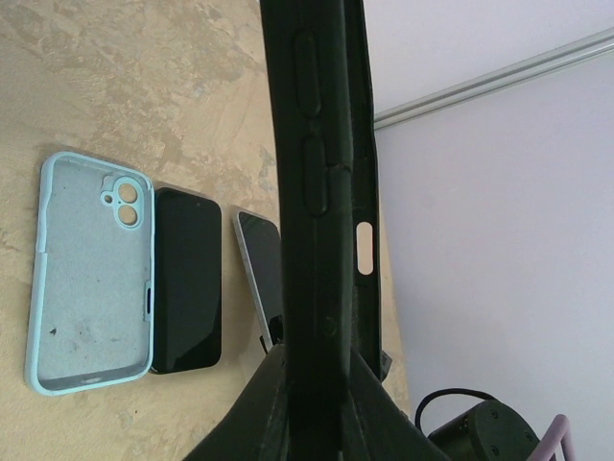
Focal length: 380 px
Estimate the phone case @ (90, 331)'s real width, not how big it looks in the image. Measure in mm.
Close to 76 mm.
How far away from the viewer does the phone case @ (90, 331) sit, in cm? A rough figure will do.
The depth is 24 cm.
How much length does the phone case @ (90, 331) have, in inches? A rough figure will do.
Probably 6 in.
